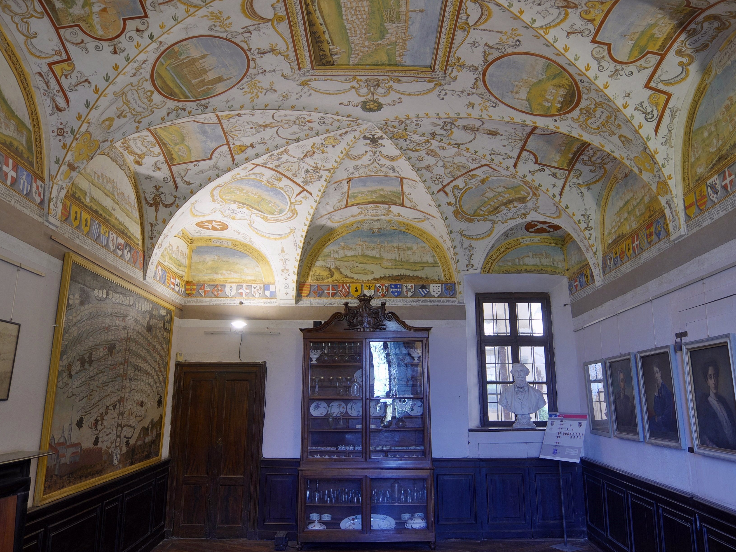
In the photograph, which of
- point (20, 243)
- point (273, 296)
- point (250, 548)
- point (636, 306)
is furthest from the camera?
point (273, 296)

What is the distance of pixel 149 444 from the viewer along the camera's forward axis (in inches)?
335

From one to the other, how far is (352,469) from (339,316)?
2.35 m

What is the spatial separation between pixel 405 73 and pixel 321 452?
5.88 meters

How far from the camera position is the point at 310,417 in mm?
9367

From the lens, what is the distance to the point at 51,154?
5.73m

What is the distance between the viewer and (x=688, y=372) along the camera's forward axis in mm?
5748

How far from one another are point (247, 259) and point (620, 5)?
281 inches

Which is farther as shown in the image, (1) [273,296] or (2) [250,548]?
(1) [273,296]

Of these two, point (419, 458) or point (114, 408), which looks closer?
point (114, 408)

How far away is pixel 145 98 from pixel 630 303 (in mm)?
6037

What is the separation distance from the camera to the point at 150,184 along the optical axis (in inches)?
322

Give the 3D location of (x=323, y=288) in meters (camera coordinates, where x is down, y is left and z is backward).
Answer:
(0.21, 0.77, -10.28)

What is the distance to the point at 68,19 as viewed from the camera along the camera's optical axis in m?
4.97

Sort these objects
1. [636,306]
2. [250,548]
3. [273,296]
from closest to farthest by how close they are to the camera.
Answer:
[636,306] < [250,548] < [273,296]

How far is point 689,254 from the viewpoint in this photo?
576 centimetres

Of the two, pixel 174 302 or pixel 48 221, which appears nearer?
pixel 48 221

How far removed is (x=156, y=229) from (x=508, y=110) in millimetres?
5067

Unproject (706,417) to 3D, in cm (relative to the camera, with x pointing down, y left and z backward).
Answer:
(132, -315, -543)

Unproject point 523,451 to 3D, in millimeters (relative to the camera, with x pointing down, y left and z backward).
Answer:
(2839, -2512, -9491)

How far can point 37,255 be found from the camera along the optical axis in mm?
5564

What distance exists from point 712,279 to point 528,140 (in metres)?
2.85

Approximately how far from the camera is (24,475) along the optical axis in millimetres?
5041
